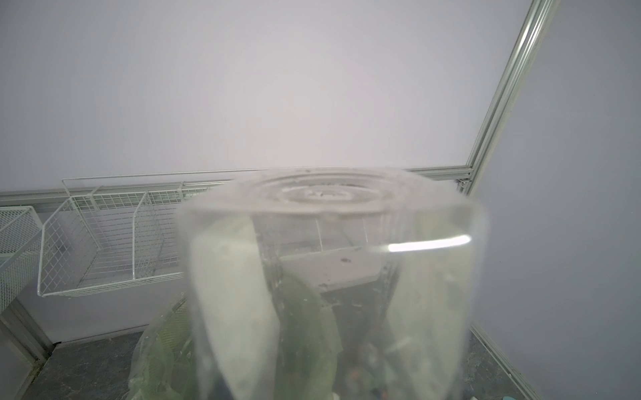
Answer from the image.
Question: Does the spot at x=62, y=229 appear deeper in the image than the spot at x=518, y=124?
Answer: no

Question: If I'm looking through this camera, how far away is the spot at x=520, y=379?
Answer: 0.636 m

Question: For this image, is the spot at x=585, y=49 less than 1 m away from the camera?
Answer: yes

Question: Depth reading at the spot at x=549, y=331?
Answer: 0.585 m

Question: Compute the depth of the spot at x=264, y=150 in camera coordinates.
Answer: 0.511 m

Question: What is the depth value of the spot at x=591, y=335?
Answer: 0.511 m

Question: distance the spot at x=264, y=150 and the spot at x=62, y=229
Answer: 0.428 m

